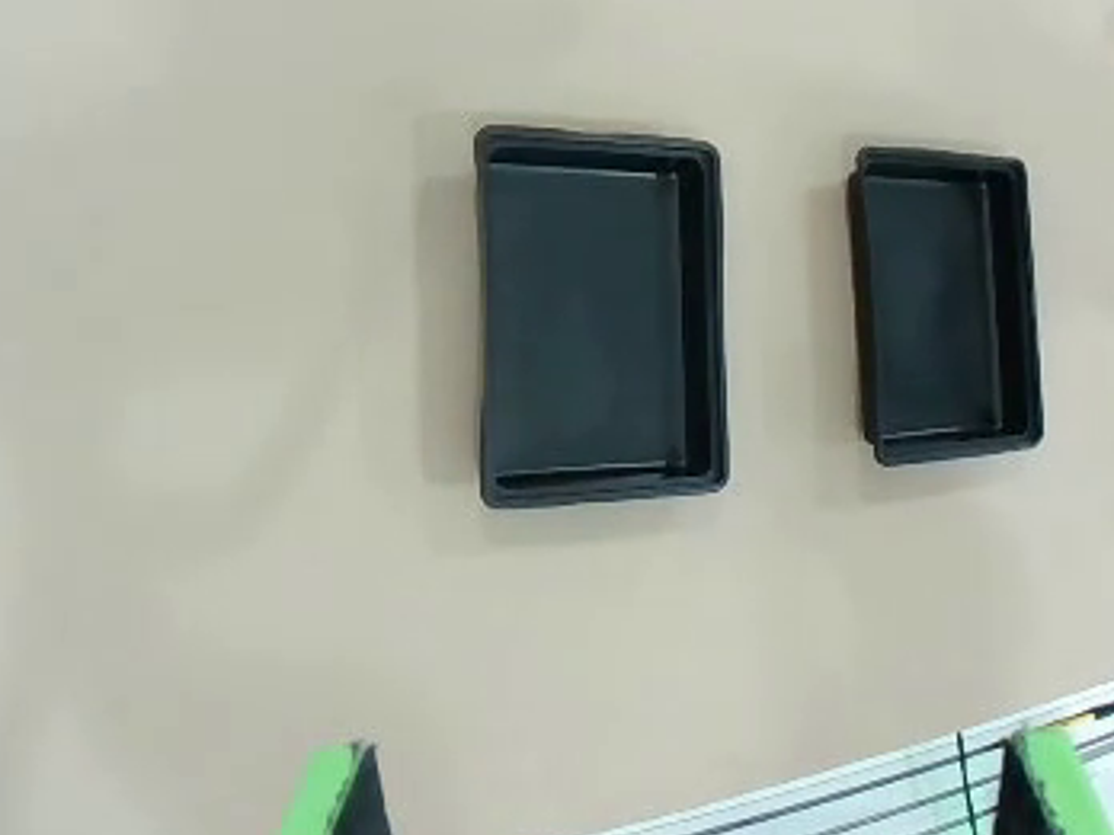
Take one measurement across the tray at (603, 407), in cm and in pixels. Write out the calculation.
Physical size ≈ 12.6 cm
Edge pixels: (486, 318), (719, 315)
Apparent size = √((719 − 486)² + (318 − 315)²) = 233 px
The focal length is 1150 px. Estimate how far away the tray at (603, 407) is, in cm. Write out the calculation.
Depth = focal length × physical size ÷ apparent size = 1150 × 12.6 ÷ 233 = 62.2 cm
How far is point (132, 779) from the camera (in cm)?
50.4
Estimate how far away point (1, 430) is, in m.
0.47
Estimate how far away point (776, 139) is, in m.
0.67
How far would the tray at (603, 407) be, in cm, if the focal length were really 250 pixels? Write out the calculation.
Depth = focal length × physical size ÷ apparent size = 250 × 12.6 ÷ 233 = 13.5 cm
